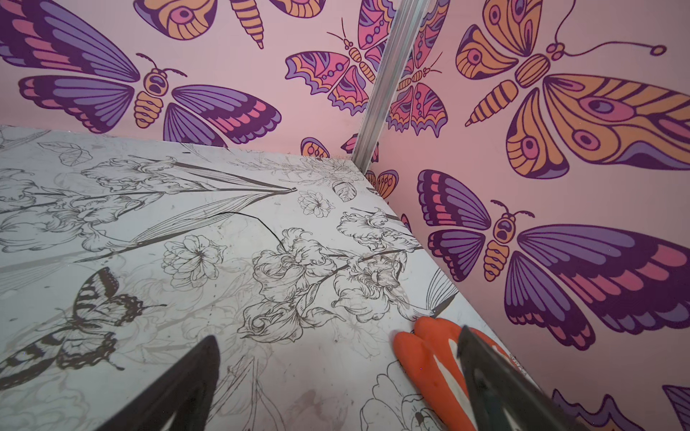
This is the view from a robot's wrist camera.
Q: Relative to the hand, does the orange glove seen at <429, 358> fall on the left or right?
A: right
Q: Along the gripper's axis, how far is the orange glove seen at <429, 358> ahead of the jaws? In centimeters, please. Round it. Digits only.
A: 7
